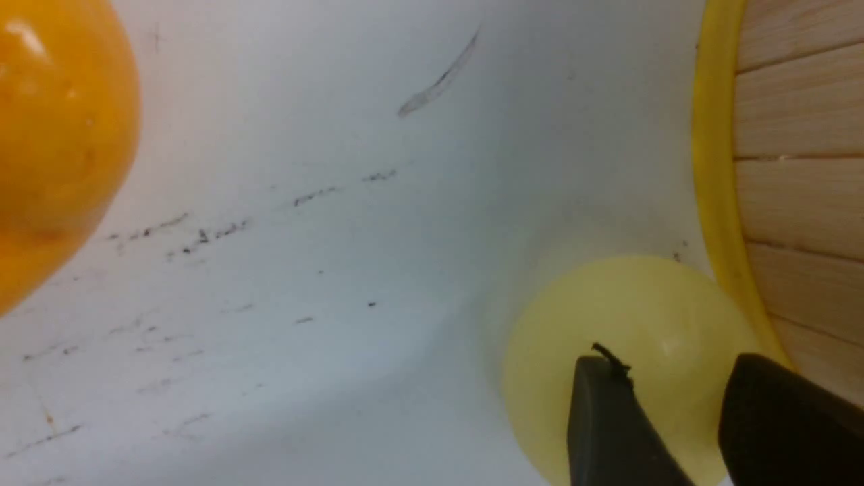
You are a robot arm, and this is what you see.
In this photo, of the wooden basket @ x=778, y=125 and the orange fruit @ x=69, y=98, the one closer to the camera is the orange fruit.
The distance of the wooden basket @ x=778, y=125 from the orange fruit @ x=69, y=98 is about 12.5 centimetres.
